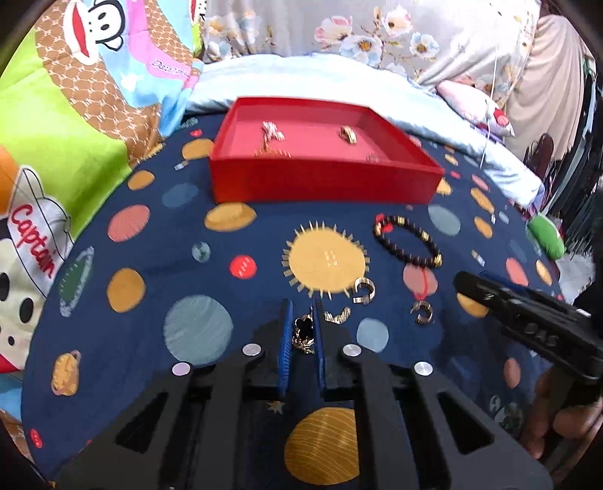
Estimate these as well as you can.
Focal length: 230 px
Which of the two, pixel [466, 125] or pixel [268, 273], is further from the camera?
pixel [466, 125]
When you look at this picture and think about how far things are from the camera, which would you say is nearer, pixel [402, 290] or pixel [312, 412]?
pixel [312, 412]
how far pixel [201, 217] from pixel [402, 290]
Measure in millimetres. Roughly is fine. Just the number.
184
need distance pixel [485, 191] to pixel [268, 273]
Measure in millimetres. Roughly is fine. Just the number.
427
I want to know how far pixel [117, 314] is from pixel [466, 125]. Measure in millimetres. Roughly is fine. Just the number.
1086
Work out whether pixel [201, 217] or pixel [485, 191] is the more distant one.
pixel [485, 191]
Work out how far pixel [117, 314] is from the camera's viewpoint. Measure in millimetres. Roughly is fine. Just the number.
124
